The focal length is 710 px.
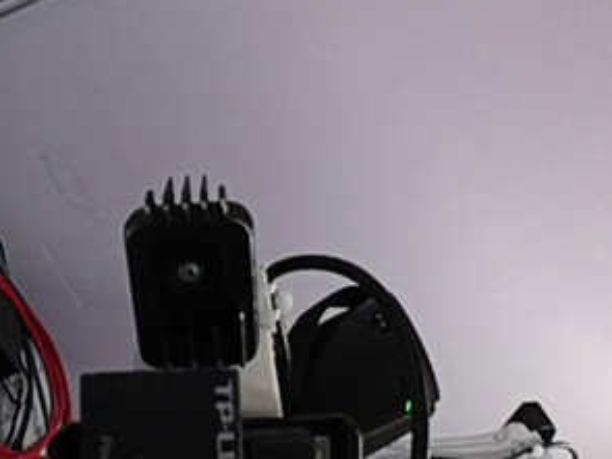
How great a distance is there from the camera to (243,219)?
0.193 m

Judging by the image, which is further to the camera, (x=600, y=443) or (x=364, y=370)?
(x=600, y=443)

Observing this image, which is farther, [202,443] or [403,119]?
[403,119]

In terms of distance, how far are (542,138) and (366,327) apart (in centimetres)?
66.4

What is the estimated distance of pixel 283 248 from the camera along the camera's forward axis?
830mm

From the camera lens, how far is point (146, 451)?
4.08 inches

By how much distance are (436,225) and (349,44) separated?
24.6 centimetres

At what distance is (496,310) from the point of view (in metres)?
0.855

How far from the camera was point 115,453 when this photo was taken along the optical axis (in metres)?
0.103

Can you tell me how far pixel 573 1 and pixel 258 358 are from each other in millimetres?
858

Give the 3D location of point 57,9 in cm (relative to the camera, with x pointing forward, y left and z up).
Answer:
(82.2, 31.1, 27.7)

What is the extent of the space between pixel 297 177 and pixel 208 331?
0.646 meters

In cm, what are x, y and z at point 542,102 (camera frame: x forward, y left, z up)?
(88.5, -31.3, 15.7)

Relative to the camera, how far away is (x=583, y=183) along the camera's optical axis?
2.893 feet

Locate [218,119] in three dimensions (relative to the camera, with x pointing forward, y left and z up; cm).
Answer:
(83.4, 10.4, 13.1)

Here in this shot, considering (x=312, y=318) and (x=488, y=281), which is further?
(x=488, y=281)

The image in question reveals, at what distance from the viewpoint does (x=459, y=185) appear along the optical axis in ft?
2.832

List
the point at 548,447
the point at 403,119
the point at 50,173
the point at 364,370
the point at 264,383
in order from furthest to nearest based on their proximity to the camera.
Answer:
the point at 403,119 → the point at 50,173 → the point at 548,447 → the point at 364,370 → the point at 264,383

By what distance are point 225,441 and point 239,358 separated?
10.1 centimetres

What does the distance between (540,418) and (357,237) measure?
398 mm

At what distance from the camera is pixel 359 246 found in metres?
0.842

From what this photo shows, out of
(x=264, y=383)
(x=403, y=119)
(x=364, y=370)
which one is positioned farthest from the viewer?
(x=403, y=119)

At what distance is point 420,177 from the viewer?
858 millimetres
